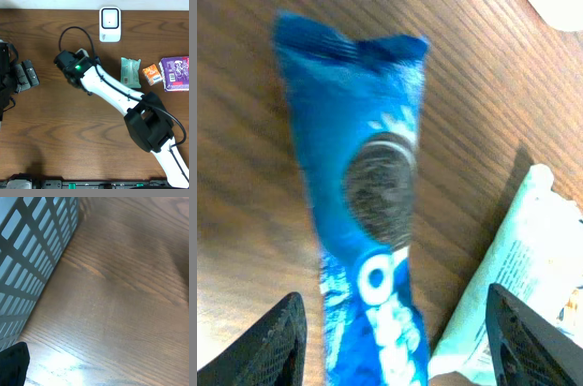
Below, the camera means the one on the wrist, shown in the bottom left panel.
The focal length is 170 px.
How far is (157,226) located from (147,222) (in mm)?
26

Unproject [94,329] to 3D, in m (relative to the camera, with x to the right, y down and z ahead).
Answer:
(0.001, 0.081, 0.363)

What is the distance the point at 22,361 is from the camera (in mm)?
99

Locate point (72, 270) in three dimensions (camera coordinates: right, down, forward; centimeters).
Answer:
(-4.7, -4.6, 38.2)

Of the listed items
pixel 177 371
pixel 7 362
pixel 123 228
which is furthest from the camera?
pixel 123 228

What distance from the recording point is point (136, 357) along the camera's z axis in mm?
356

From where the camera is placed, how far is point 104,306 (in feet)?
1.22

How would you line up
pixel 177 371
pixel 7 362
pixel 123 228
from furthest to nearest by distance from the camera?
pixel 123 228 > pixel 177 371 > pixel 7 362

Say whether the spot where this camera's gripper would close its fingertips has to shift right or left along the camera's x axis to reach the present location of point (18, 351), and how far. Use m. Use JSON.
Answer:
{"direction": "left", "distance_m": 0.047}

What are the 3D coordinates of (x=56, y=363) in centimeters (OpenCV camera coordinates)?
(-7.6, 14.6, 35.2)

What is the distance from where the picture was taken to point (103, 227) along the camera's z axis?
15.72 inches

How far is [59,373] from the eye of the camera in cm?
34.9

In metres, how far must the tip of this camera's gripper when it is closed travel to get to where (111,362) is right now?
0.28

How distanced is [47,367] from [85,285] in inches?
7.27

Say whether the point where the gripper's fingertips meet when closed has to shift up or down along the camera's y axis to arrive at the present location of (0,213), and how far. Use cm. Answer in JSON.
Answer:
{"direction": "up", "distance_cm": 9.7}

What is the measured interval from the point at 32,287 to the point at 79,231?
0.18 meters

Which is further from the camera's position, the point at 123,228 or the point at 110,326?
the point at 123,228

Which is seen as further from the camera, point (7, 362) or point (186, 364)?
point (186, 364)

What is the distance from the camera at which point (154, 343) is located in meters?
0.36

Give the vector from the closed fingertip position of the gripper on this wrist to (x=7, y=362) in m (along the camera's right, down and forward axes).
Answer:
(-0.048, -0.001, -0.012)

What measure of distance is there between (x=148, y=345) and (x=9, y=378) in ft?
1.07

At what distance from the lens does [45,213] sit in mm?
218

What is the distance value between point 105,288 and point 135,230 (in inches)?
6.19

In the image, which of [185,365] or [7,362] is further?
[185,365]

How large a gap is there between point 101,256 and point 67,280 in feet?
0.31

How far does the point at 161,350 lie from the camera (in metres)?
0.36

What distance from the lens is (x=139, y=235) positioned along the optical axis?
39.8 cm
